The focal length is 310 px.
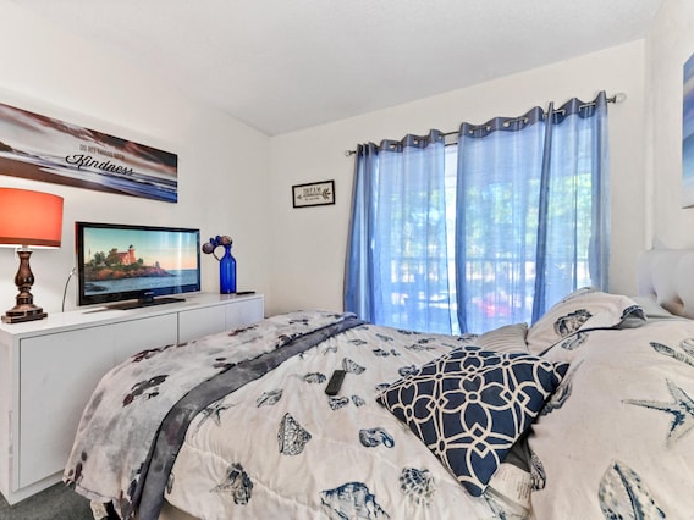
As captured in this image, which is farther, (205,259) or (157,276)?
(205,259)

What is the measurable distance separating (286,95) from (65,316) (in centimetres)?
220

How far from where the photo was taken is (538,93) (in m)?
2.22

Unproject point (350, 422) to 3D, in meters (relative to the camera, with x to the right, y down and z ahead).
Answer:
(0.01, 0.46, 0.87)

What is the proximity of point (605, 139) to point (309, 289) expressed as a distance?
2.73 m

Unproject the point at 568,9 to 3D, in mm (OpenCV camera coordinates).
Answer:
(1241, -1402, 1690)

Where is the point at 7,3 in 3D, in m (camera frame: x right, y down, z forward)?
(-1.85, -1.41, 1.75)

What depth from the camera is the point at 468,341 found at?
164cm

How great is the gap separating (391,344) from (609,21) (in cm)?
227

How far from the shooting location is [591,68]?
2.05 meters

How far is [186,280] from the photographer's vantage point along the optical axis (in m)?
2.52

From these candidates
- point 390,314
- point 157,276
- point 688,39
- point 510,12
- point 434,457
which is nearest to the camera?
point 434,457

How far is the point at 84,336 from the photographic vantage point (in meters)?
1.58

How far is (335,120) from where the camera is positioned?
3.10 metres

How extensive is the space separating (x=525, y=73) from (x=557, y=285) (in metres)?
1.57

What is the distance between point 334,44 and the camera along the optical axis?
2.02 meters

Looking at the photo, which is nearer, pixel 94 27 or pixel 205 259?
pixel 94 27

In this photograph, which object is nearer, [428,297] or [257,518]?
[257,518]

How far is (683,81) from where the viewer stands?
52.5 inches

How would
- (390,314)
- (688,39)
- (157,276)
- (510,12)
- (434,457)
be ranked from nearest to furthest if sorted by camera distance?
(434,457) < (688,39) < (510,12) < (157,276) < (390,314)

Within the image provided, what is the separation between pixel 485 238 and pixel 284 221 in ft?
6.96

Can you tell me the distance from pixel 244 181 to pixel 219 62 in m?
1.20

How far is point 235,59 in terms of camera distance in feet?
7.14
